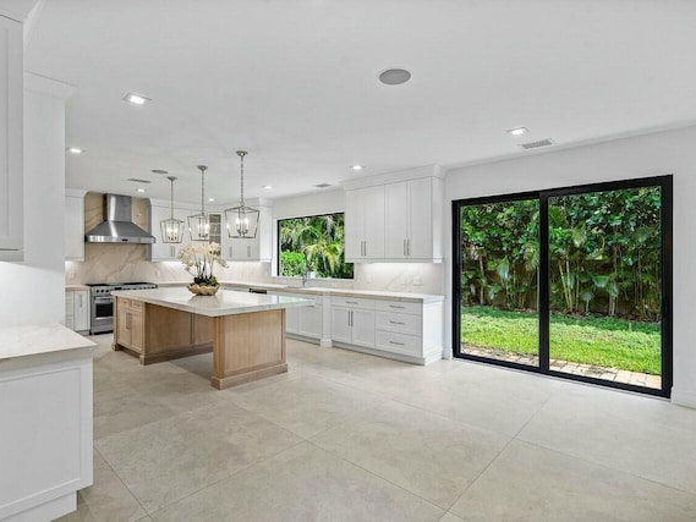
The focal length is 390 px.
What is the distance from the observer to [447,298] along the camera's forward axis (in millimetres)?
5313

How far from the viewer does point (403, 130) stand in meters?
3.71

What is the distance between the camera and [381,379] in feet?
14.4

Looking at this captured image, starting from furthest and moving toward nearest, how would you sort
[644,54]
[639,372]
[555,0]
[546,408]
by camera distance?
1. [639,372]
2. [546,408]
3. [644,54]
4. [555,0]

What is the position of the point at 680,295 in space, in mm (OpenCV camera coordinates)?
(3038, 313, 3696)

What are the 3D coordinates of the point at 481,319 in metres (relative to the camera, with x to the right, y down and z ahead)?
(1.78, 0.78, 5.31)

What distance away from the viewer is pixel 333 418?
3.27 m

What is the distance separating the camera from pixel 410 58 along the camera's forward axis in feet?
7.83

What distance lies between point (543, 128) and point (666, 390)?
107 inches

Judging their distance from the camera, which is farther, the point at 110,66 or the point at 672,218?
the point at 672,218

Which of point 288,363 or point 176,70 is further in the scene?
point 288,363

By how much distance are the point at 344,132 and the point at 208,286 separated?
255cm

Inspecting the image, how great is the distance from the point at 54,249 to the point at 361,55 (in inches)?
94.9

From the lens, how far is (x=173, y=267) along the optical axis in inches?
324

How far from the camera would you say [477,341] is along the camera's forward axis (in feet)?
17.6

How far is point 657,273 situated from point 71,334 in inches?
198

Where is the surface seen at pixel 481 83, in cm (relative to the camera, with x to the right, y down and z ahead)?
(92, -122, 274)

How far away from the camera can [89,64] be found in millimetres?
2410

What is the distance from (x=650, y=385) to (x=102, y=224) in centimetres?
825

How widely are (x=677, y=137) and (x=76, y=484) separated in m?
5.29

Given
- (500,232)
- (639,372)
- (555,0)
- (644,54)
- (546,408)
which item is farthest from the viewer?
(500,232)

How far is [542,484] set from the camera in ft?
7.77

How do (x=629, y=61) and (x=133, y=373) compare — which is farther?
(x=133, y=373)
